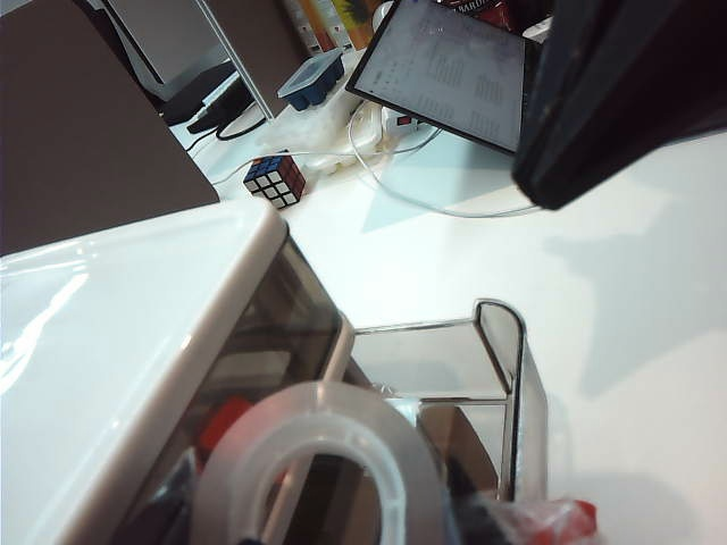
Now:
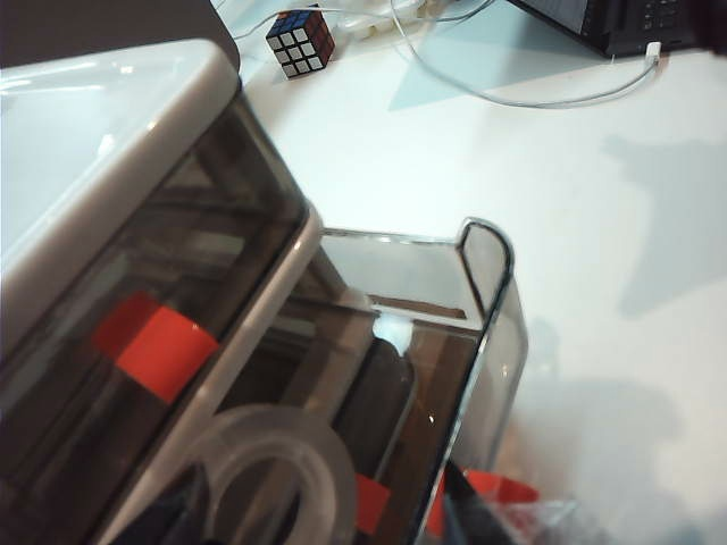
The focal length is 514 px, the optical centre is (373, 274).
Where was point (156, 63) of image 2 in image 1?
[197, 227]
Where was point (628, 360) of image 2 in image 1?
[618, 433]
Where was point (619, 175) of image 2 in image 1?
[575, 267]
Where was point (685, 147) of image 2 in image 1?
[626, 236]
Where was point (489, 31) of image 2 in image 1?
[440, 157]
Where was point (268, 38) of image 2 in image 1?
[245, 181]
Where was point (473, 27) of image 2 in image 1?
[425, 155]
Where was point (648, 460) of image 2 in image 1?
[654, 526]
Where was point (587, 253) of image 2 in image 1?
[561, 339]
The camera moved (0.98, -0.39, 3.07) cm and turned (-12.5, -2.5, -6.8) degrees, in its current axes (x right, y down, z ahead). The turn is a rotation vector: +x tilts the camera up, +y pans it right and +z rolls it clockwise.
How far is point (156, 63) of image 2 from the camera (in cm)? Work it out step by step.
Match in image 1: (197, 227)
Lens distortion: small
With the camera's turn undone = (197, 227) rotated by (12.5, 2.5, 6.8) degrees = (228, 91)
Disparity in x = 228 - 156 = 72 px
Pixels from centre = 228 - 373 = -145 px
Depth = (focal length × move right - pixels from centre × move ahead) / disparity = (514 × 0.98 - (-145) × 3.07) / 72 = (503.72 - (-445.15)) / 72 = 948.87 / 72 = 13.2 cm
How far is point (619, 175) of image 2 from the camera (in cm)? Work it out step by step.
Match in image 1: (575, 267)
Lens distortion: small
With the camera's turn undone = (575, 267) rotated by (12.5, 2.5, 6.8) degrees = (612, 178)
Disparity in x = 612 - 619 = -7 px, too small to triangulate
Depth by eye ≈ 37.6 cm
